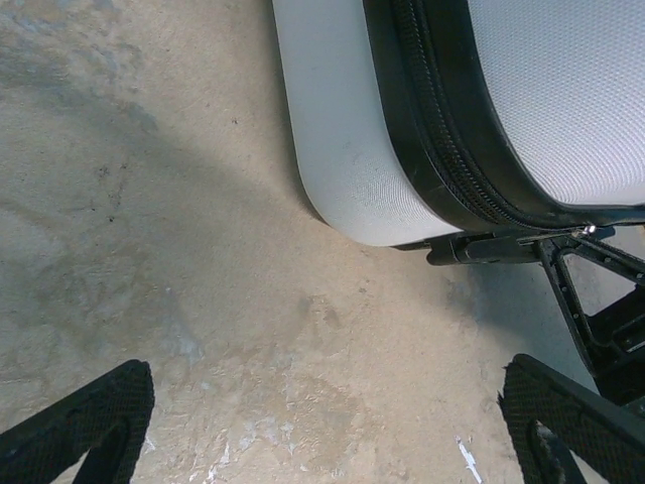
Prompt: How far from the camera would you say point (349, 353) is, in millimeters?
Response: 220 millimeters

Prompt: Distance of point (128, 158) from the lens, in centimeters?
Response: 17.2 centimeters

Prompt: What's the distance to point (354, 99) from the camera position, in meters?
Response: 0.162 meters

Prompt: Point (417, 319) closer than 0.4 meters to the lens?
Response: yes

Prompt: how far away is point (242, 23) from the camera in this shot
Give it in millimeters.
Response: 228 millimeters

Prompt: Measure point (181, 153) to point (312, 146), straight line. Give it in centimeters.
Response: 6.3 centimeters

